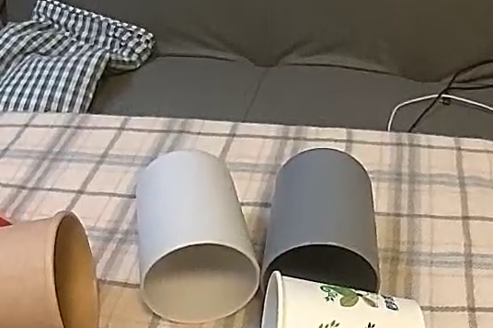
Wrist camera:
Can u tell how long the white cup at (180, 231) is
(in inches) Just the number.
4.5
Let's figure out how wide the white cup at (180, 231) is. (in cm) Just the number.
6.5
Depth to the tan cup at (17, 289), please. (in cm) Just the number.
28.8
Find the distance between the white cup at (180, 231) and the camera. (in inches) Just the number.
12.8
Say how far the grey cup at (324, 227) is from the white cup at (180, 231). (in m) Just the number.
0.082
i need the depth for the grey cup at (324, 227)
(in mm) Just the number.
322
